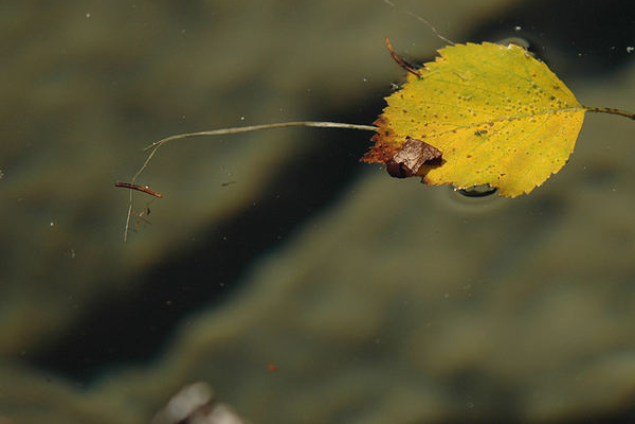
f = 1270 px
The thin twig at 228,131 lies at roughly 23 cm from the camera.
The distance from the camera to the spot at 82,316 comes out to 23 cm.
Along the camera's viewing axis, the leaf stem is 23 cm out.
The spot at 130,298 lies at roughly 23 cm from the camera.
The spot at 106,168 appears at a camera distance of 23 cm.
